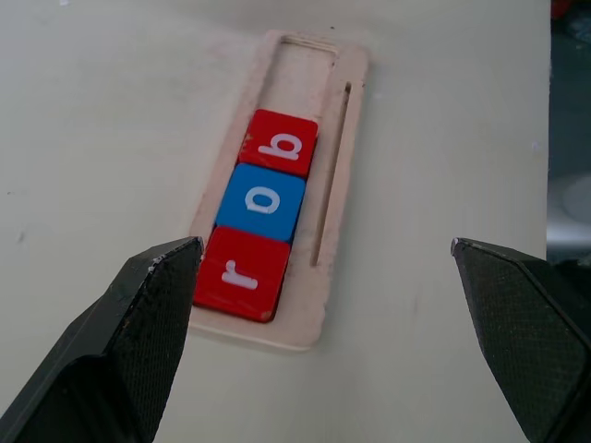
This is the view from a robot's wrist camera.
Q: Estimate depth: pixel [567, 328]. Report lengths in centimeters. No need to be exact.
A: 6 cm
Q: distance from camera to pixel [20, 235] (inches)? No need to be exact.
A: 6 in
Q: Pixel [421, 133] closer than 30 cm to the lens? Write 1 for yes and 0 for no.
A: 1
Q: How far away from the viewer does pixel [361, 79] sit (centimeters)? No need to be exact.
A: 19 cm
